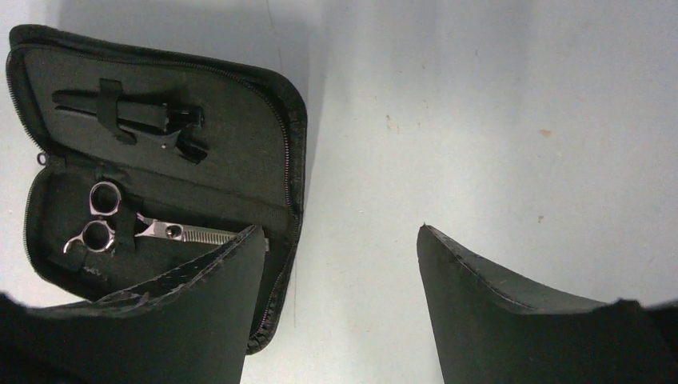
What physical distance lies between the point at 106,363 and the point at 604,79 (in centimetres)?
24.2

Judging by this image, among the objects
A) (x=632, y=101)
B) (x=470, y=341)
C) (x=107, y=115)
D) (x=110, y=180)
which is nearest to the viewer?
(x=470, y=341)

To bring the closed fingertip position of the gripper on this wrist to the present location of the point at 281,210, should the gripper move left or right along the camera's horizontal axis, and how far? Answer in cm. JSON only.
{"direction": "left", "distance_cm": 4.0}

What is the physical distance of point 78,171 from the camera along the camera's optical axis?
0.258 metres

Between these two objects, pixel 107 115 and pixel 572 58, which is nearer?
pixel 572 58

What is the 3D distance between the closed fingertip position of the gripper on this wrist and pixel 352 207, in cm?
7.5

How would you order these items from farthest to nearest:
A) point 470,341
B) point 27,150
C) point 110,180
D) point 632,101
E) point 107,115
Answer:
point 27,150
point 110,180
point 107,115
point 632,101
point 470,341

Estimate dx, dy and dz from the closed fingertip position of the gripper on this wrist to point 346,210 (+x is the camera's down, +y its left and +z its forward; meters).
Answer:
(-0.006, -0.004, 0.075)

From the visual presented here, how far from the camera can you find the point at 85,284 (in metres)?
0.260

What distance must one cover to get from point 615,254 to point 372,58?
18.2cm

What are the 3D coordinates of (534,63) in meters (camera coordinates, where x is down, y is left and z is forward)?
(-0.074, -0.109, 0.194)

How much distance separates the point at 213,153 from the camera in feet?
0.743

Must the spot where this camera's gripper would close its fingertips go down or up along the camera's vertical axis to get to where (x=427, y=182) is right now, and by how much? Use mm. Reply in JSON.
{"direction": "up", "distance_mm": 24}

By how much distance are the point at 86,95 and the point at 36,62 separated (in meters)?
0.038

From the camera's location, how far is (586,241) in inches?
7.72

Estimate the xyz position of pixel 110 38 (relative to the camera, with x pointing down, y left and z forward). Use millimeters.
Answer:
(-114, 170, 250)

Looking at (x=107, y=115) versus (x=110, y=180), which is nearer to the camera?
(x=107, y=115)

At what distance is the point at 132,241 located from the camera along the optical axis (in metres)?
0.250

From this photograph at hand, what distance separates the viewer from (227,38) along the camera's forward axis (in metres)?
0.231

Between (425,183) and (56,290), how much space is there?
1.015ft

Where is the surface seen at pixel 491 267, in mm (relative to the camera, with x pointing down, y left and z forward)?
(21, -42, 96)

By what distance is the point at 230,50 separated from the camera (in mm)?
231

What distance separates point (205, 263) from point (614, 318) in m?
0.092

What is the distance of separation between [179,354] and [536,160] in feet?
0.659

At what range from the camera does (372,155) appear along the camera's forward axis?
0.714 ft

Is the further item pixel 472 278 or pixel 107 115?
pixel 107 115

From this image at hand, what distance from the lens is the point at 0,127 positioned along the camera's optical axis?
27.9cm
